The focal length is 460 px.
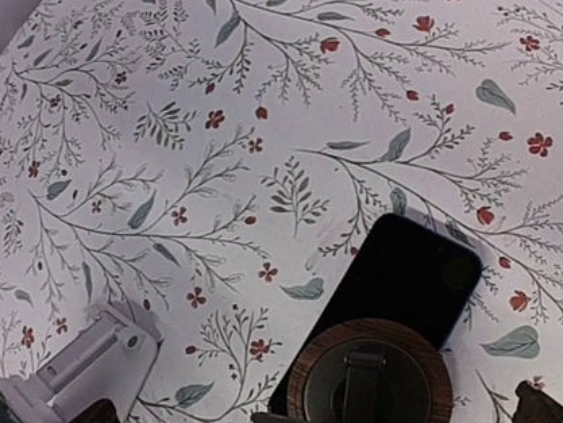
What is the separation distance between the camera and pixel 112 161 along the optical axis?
375 mm

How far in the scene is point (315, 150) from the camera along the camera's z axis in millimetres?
311

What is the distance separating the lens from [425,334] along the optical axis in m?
0.24

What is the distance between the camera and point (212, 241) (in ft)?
1.04

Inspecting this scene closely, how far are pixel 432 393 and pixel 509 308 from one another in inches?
2.63

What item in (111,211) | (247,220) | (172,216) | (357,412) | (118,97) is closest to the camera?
(357,412)

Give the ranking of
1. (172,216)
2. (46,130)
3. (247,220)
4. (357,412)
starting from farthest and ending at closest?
(46,130) → (172,216) → (247,220) → (357,412)

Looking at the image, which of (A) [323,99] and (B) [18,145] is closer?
(A) [323,99]

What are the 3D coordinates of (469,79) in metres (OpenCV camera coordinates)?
(0.128, -0.090, 0.288)

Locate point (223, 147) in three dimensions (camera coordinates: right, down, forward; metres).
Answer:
(-0.043, -0.047, 0.338)

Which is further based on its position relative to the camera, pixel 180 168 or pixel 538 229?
pixel 180 168

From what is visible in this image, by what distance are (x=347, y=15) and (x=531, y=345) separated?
272mm

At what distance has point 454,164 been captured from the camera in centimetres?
27.4

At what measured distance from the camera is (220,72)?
36.4 centimetres

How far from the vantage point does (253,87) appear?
0.35m

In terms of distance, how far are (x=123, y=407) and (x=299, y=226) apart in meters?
0.18

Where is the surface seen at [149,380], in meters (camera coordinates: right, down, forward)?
(-0.094, 0.119, 0.302)

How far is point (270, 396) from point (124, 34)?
0.37 meters

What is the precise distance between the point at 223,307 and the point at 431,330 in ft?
0.44

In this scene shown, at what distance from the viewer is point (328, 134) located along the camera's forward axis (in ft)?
1.02

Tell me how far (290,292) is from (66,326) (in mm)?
194

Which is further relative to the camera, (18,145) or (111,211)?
(18,145)

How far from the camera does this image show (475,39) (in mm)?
294
